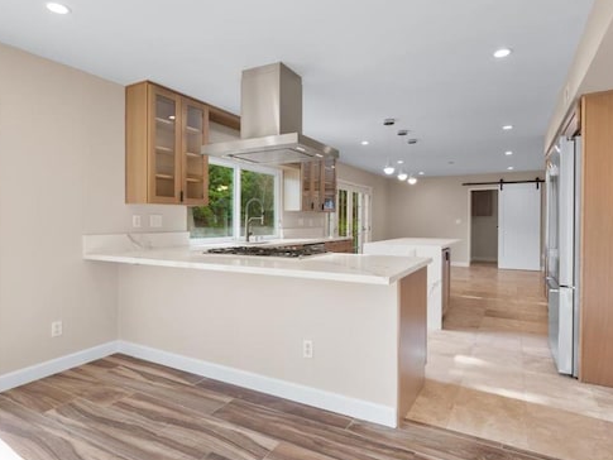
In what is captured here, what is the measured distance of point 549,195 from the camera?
3.87 m

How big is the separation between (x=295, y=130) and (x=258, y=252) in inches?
39.2

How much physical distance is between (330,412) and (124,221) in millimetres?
2348

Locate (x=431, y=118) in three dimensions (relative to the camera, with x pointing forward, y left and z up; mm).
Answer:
(4101, -1423, 1268)

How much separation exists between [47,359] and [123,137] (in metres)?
1.86

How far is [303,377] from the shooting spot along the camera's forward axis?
2.43 m

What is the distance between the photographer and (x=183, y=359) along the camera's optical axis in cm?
297

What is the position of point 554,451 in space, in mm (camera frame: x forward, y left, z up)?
(1846, -1263, -1127)

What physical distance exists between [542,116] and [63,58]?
4.55 meters

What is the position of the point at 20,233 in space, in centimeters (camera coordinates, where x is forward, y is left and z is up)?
(270, 199, -2)

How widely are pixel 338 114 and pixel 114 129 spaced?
2164 mm

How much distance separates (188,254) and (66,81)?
1.62 m

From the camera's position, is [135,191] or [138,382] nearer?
[138,382]

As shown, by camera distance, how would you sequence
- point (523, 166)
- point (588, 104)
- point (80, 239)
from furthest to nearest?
point (523, 166), point (80, 239), point (588, 104)

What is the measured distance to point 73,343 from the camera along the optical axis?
306 cm

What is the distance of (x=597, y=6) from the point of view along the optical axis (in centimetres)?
179

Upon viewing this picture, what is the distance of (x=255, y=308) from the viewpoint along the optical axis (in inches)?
103

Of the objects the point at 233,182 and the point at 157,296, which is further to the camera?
the point at 233,182

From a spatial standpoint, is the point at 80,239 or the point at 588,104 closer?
the point at 588,104

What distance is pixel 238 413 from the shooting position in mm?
2290

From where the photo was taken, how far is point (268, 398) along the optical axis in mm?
2479

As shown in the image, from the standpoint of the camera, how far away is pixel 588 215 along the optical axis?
253 cm

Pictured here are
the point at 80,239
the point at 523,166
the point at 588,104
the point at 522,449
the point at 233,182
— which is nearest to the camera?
the point at 522,449
